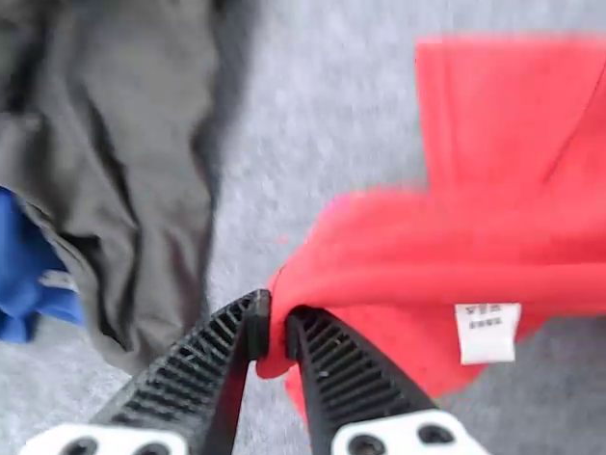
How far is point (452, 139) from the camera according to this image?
23.8 centimetres

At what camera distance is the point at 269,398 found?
10.28 inches

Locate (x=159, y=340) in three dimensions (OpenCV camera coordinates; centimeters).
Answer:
(-8.2, 6.5, 24.9)

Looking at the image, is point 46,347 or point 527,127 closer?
point 527,127

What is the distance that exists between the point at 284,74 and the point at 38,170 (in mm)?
169

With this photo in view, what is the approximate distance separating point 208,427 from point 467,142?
0.671 ft

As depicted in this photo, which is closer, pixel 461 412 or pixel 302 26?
pixel 461 412

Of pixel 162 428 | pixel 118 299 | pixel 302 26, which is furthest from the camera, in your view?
pixel 302 26

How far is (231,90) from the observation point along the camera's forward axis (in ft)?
0.97

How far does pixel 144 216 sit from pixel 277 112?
0.358ft

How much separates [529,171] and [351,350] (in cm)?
16.7

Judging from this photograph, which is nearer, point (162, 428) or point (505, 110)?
point (162, 428)

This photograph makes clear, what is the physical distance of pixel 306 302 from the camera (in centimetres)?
12.4

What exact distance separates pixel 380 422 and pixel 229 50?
0.920ft

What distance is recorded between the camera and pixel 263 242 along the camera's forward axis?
277 millimetres

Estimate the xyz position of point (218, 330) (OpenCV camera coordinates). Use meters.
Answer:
(-0.022, 0.027, 0.114)

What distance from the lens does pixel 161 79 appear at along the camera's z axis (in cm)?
27.1

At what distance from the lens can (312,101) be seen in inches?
11.32

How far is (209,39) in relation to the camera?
0.893ft

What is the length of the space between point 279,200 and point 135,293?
0.11m

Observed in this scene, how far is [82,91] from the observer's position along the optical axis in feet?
0.92

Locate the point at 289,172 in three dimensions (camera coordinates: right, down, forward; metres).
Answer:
(-0.009, -0.036, 0.282)

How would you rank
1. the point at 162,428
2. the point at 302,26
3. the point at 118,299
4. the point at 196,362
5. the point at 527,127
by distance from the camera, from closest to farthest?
the point at 162,428 < the point at 196,362 < the point at 527,127 < the point at 118,299 < the point at 302,26
